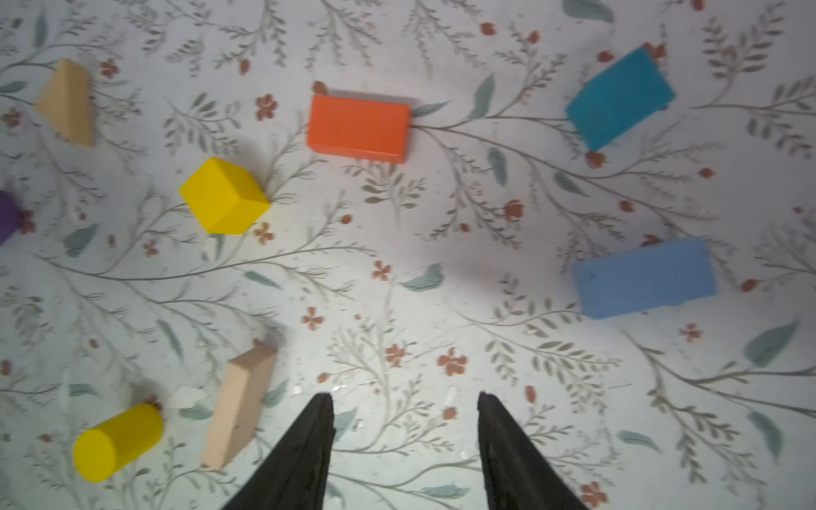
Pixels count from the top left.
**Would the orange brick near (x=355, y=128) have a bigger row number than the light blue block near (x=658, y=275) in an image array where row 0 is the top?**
no

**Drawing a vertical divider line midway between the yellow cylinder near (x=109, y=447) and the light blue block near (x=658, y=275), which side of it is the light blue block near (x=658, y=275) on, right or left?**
right

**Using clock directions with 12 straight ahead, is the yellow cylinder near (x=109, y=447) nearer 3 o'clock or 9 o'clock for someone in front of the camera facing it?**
3 o'clock

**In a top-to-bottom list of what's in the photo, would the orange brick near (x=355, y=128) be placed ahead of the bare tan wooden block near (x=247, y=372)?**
yes

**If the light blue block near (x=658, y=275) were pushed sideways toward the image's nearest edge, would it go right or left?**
right

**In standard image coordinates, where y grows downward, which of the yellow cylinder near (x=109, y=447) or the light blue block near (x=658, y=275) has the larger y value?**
the yellow cylinder

